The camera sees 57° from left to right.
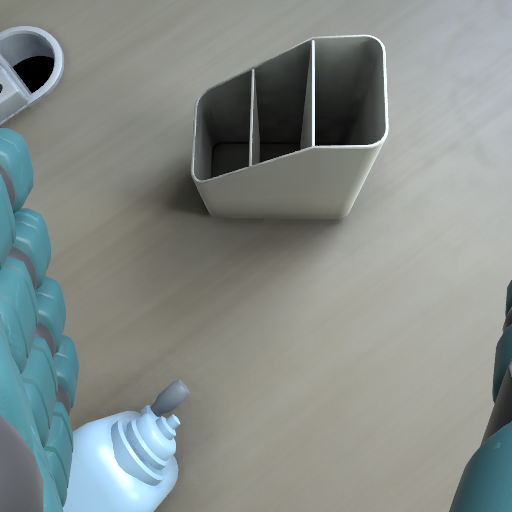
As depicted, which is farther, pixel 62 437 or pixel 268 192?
pixel 268 192

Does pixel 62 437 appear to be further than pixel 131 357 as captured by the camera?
No

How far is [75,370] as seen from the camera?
7.59 inches

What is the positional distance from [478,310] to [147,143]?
272 mm

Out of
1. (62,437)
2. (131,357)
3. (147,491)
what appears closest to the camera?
(62,437)

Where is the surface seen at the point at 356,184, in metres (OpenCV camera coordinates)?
(0.059, -0.042, 0.278)

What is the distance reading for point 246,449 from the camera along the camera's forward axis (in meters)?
0.314

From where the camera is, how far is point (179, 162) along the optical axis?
0.362 meters

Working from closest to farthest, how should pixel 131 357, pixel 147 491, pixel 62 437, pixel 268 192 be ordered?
pixel 62 437
pixel 147 491
pixel 268 192
pixel 131 357

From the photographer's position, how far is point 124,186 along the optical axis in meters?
0.360

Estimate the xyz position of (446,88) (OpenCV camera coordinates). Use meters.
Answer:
(0.148, -0.130, 0.367)

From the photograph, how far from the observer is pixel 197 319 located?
335 millimetres

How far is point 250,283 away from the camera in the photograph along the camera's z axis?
1.112 feet

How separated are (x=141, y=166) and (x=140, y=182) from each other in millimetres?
13

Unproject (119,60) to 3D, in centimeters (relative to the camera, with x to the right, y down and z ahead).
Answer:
(-11.1, -15.9, 38.5)

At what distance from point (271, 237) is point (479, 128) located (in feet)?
0.587

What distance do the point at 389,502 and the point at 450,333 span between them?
0.117 meters

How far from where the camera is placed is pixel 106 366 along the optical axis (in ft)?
1.083

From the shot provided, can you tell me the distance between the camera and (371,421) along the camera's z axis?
315 millimetres

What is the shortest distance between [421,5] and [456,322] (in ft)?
0.840

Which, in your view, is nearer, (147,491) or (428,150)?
(147,491)

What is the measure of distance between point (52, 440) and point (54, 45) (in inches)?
13.54

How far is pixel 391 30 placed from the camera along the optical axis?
38.0cm
